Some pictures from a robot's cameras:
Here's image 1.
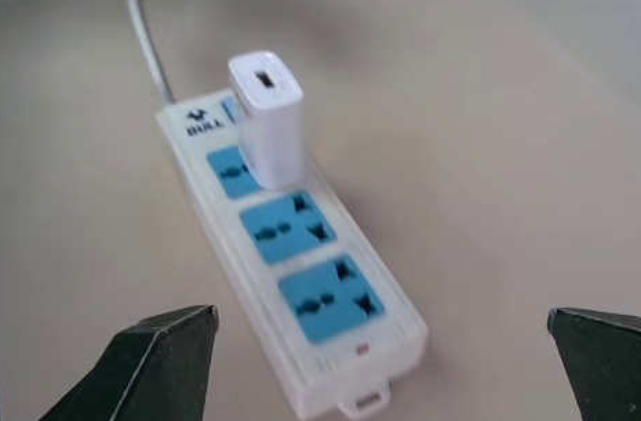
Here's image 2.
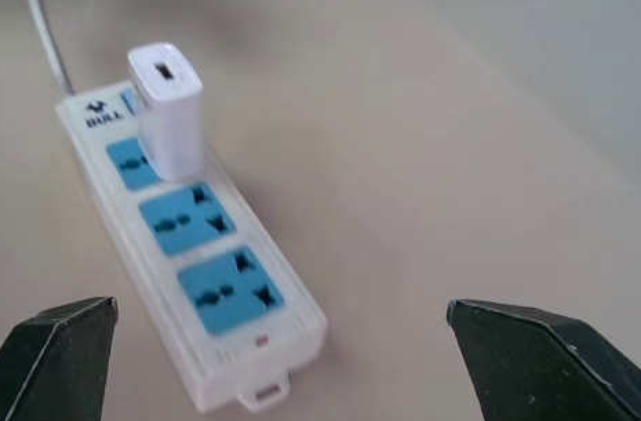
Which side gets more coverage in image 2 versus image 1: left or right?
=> right
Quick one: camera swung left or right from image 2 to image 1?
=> left
